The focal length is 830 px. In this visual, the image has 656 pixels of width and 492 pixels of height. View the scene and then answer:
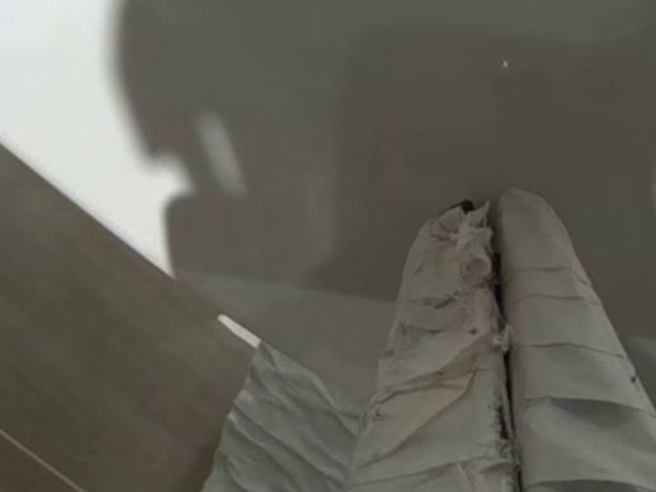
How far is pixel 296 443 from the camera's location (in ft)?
1.738

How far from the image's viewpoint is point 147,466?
1.956 ft

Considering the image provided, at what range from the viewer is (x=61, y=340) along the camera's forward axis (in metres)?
0.609

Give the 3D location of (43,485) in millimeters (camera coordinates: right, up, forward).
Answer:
(-176, -151, 527)

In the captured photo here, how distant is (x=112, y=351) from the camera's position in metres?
0.641

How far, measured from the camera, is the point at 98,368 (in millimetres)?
620

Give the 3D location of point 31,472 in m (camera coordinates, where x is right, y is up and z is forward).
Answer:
(-0.184, -0.142, 0.526)

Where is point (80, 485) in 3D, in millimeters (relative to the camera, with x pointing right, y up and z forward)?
(-160, -157, 547)

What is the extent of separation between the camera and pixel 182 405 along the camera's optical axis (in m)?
0.662

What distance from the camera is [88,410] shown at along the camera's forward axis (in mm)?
591

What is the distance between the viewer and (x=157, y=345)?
26.95 inches

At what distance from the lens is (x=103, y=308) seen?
2.173 feet
